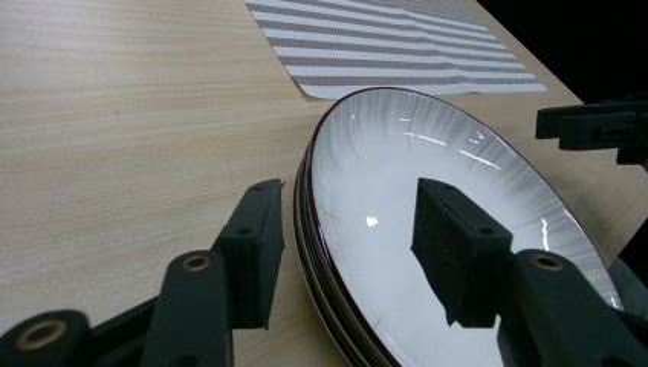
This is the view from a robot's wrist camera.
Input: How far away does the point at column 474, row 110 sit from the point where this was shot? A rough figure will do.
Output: approx. 35 cm
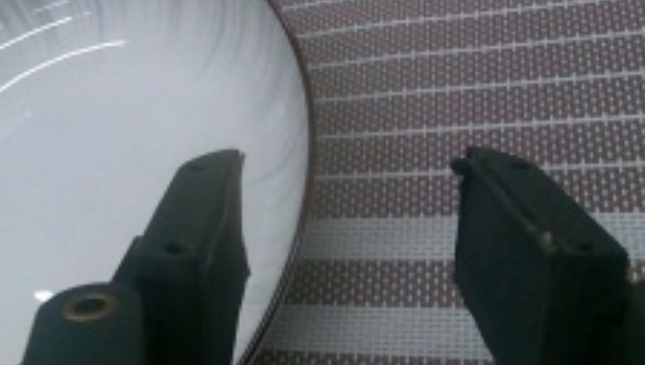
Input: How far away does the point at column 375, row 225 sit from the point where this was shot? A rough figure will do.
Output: approx. 16 cm
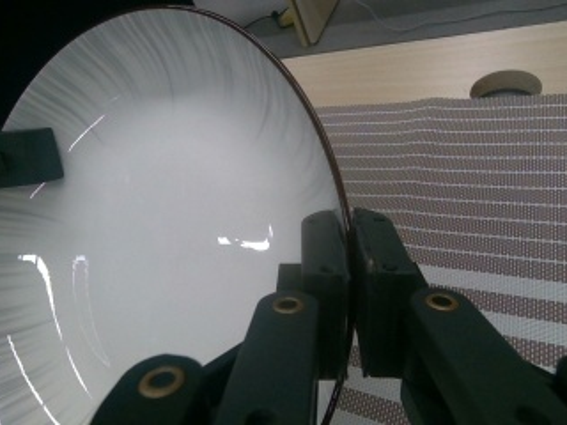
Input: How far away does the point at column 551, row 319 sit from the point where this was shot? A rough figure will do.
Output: approx. 19 cm
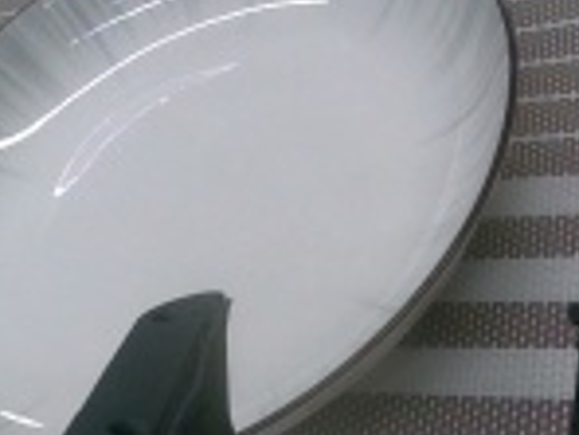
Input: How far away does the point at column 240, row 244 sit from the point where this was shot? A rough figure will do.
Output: approx. 23 cm
